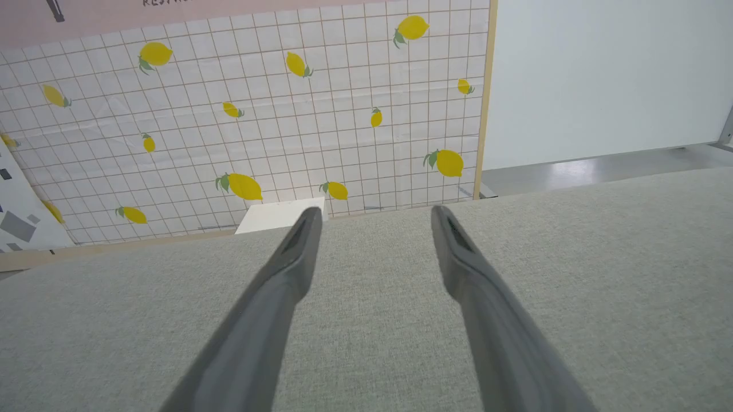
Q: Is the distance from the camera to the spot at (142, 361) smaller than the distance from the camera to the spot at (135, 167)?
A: Yes.
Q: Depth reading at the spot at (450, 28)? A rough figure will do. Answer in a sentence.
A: The depth of the spot at (450, 28) is 67 cm.
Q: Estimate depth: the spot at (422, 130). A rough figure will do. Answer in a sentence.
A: The spot at (422, 130) sits 78 cm from the camera.
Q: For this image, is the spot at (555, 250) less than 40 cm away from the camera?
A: Yes.
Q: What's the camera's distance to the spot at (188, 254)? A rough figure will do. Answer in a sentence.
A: The camera is separated from the spot at (188, 254) by 29 cm.
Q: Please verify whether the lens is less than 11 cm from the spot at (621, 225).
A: No.
